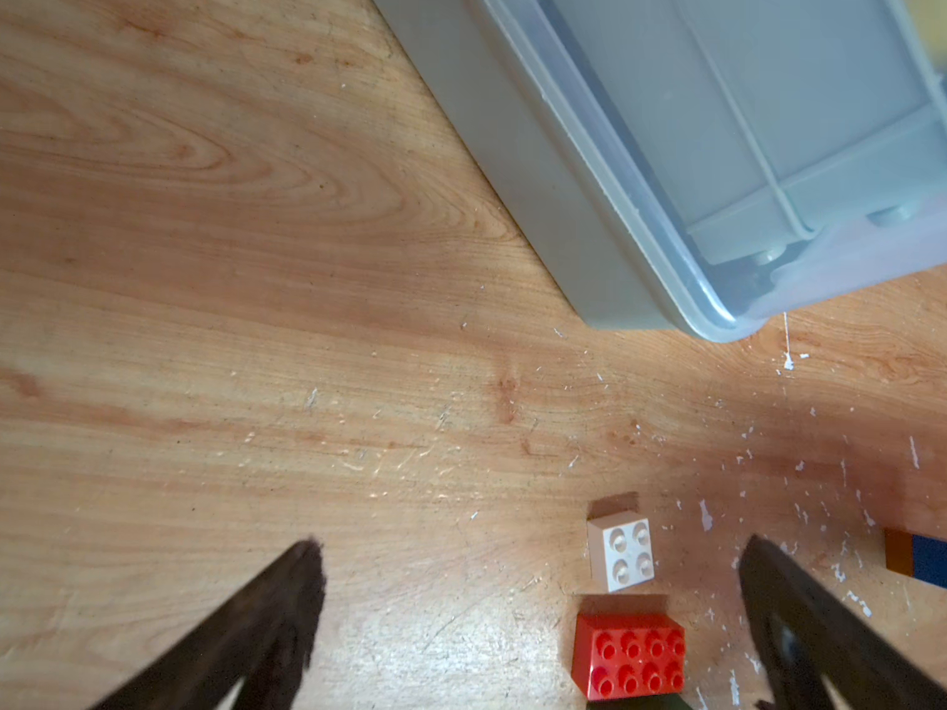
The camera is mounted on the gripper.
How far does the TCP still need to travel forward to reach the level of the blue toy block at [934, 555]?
148 mm

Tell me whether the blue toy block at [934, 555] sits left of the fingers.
no

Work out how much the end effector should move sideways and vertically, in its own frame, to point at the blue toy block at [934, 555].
right: 311 mm and down: 205 mm

